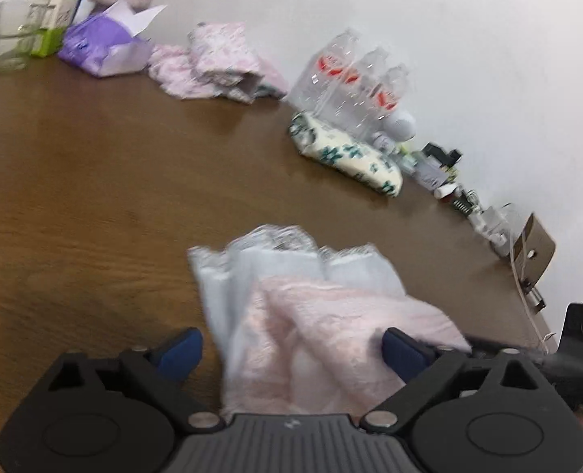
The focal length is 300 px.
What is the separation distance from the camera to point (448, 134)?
734 mm

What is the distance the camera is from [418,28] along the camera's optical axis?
0.543m

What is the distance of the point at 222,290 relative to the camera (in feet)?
0.588

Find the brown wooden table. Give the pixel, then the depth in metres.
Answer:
(94, 178), 0.200 metres

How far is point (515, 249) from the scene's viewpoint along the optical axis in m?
0.823

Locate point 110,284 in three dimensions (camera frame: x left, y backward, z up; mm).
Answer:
(105, -151, -26)

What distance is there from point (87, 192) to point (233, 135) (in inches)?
8.85

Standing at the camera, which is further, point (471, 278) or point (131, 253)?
point (471, 278)

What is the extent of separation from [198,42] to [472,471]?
0.592 meters

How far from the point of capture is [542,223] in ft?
2.976

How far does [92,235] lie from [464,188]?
0.980 m

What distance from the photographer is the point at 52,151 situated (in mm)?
193

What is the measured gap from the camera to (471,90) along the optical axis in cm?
64.6

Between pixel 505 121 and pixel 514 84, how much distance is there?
0.420ft

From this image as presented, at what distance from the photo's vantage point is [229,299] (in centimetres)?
17.4

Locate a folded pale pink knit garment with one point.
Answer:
(338, 340)

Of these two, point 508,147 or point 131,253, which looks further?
point 508,147

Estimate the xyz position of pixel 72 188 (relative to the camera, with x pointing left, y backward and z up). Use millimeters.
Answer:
(163, -181, 39)

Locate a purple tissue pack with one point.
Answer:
(102, 48)

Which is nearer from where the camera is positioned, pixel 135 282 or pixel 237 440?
pixel 237 440
